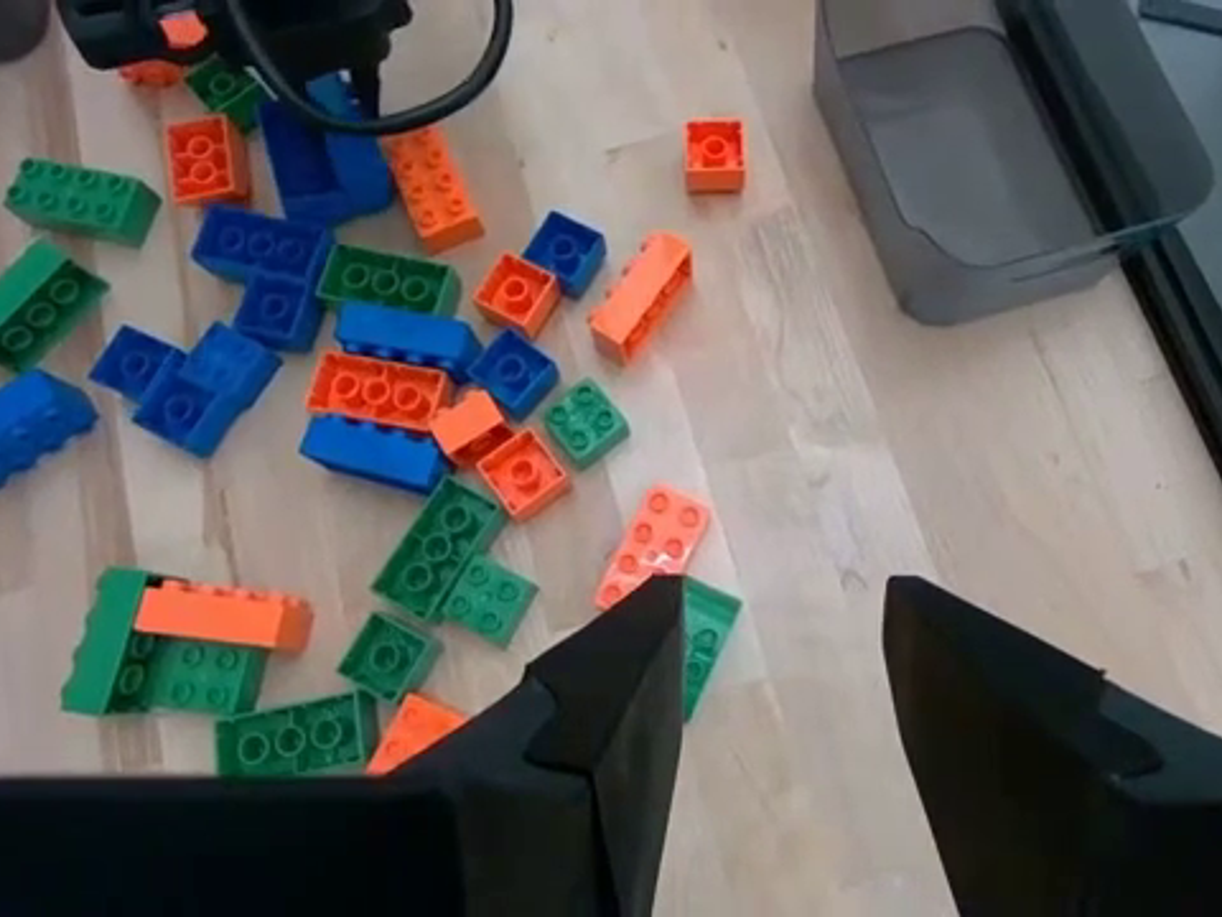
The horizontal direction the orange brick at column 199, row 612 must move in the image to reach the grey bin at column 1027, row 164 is right.
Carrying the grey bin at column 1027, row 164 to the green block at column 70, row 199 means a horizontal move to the left in the frame.
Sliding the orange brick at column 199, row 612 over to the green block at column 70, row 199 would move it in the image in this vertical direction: up.
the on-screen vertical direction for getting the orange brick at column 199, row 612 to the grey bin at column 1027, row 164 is up
